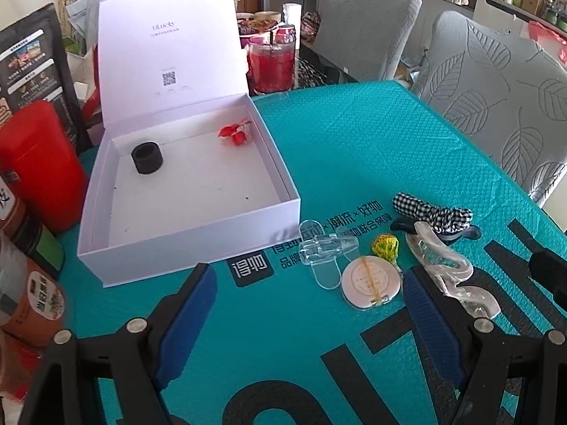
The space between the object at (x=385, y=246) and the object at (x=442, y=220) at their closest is 37 millimetres.
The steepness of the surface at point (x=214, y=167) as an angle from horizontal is 1°.
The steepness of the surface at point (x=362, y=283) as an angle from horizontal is 6°.
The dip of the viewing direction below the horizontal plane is 52°.
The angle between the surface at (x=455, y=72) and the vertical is 23°.
